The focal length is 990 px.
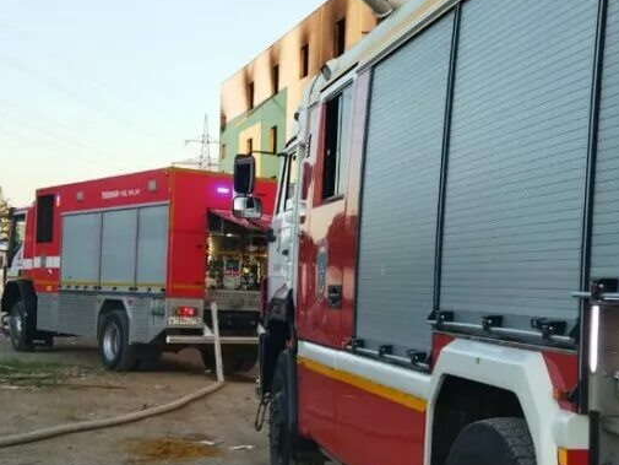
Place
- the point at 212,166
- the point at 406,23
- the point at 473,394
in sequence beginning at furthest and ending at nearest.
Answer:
1. the point at 212,166
2. the point at 406,23
3. the point at 473,394

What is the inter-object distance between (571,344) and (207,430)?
25.3ft

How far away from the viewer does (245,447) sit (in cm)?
940

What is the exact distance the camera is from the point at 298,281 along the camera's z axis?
6.92 metres

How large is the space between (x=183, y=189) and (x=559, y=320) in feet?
41.9

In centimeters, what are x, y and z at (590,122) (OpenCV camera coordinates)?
(93, -37, 326)

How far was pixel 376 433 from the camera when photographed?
5124mm

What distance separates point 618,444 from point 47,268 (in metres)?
17.5

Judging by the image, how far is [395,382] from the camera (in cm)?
480

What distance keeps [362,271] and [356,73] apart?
4.12ft

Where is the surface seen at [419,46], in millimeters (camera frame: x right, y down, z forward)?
(556, -930, 4979)

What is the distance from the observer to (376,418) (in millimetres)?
5123

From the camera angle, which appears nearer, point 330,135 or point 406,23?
point 406,23

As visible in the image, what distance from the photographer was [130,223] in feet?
54.3

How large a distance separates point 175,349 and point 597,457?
1334 centimetres

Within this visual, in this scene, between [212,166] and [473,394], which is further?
[212,166]

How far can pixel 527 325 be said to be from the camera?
3.55 metres

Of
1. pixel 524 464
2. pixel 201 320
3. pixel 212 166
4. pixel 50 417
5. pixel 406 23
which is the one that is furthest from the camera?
pixel 212 166

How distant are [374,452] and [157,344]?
10725 millimetres

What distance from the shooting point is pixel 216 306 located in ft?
50.5

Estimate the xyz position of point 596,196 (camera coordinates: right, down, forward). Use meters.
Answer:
(0.93, -0.11, 3.17)

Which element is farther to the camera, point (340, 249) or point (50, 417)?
point (50, 417)

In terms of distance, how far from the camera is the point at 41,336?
795 inches
